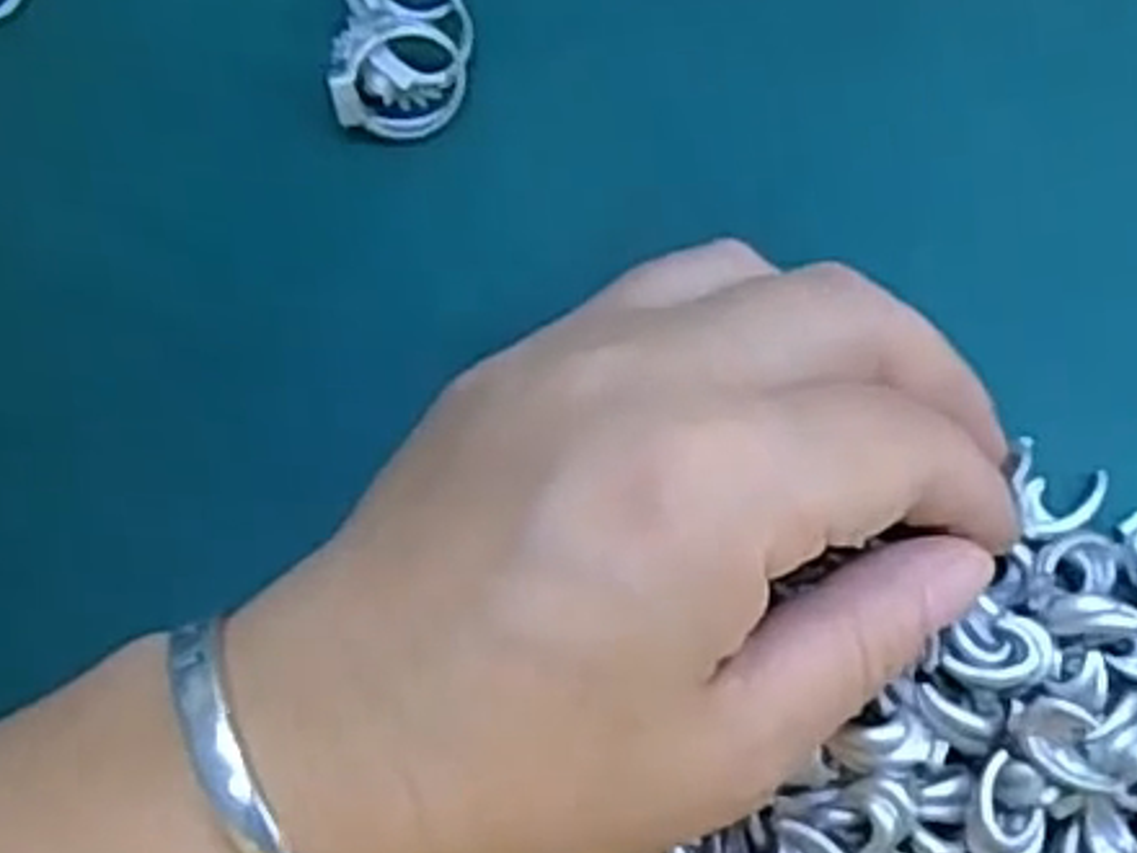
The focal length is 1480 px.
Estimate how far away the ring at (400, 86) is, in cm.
26.5
